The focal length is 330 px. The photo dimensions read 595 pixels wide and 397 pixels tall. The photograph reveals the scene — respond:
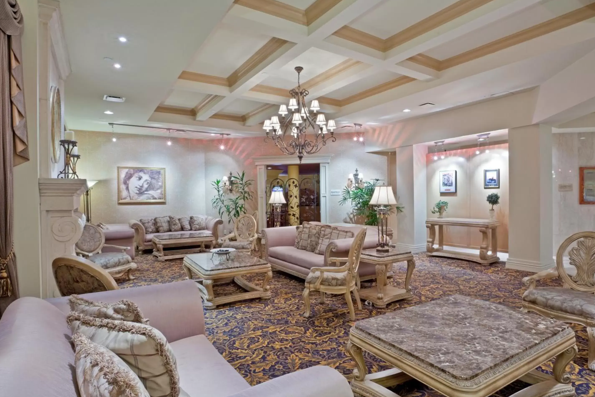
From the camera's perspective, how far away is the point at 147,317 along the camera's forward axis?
2.02 meters

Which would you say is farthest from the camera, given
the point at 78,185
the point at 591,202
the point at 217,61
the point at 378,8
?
the point at 591,202

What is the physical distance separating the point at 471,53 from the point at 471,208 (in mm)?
4455

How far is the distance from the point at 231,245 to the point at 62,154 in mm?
3184

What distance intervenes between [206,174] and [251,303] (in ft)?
19.3

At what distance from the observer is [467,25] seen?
10.6 feet

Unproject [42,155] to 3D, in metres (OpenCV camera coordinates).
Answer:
(-2.01, -0.34, 2.61)

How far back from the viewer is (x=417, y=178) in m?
7.37

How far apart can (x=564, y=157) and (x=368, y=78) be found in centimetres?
459

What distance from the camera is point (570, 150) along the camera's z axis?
6562mm

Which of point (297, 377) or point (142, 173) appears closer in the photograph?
point (297, 377)

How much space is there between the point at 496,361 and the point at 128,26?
12.4 ft

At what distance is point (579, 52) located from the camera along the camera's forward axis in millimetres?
3721

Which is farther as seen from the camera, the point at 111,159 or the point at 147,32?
the point at 111,159

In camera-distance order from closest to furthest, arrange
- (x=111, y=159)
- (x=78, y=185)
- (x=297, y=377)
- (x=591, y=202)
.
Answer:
(x=297, y=377) → (x=78, y=185) → (x=591, y=202) → (x=111, y=159)

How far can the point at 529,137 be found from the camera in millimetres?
5366

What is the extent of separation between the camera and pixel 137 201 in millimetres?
8460

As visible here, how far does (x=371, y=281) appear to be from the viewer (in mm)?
5025

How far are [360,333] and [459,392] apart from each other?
2.13 feet

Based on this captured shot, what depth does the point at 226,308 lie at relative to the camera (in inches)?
157

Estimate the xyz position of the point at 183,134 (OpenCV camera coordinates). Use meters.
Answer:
(-2.99, -1.68, 8.67)

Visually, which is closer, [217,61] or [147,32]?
[147,32]

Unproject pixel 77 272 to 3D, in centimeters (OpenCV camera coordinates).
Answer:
(-140, 47, 211)
